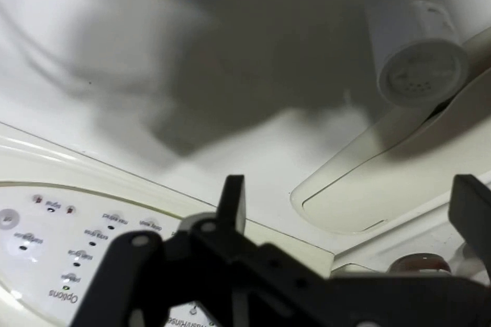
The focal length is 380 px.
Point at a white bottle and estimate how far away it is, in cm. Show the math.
Location: (408, 18)
Edges: (369, 36), (452, 22)
Apparent size = √((452 - 369)² + (36 - 22)²) = 84 px
True size ≈ 4.0 cm
Depth = focal length × true size / apparent size = 380 × 4.0 / 84 = 18.1 cm
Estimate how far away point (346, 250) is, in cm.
51.3
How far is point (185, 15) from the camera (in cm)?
26.1
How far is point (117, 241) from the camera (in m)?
0.108
